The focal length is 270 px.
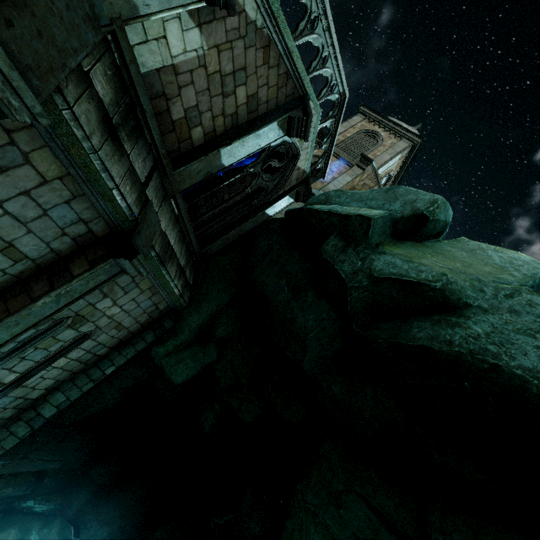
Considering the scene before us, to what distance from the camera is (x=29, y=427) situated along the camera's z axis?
7035 mm

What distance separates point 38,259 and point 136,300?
279 centimetres

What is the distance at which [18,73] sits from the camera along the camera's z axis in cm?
235

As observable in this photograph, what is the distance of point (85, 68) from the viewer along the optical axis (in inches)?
134

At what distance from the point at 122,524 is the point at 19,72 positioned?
1740cm

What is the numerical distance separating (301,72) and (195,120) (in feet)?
10.2

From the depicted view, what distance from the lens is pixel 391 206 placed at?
22.7 feet

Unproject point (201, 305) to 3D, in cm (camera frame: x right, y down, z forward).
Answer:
(-220, 115, 864)

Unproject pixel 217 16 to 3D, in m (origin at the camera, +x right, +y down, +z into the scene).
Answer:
(-0.95, -4.56, 4.85)

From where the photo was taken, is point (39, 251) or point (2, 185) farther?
point (39, 251)

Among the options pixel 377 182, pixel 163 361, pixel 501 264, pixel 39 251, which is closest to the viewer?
pixel 39 251

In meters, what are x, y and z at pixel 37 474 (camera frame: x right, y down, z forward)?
(-10.72, 9.44, 12.45)

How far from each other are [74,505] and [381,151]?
87.2 feet

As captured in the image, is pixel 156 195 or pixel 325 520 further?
pixel 325 520

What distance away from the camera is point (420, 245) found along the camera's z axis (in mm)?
6398

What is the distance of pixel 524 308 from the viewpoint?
15.0 ft

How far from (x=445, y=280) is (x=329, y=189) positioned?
1179 centimetres

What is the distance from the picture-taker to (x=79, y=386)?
7.52 m

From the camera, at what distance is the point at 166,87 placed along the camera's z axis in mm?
5051

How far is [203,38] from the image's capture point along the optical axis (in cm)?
493

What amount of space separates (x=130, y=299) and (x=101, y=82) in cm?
479

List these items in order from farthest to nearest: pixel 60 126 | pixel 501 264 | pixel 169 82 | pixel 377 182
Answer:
1. pixel 377 182
2. pixel 501 264
3. pixel 169 82
4. pixel 60 126

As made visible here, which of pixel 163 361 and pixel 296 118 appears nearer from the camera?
pixel 296 118
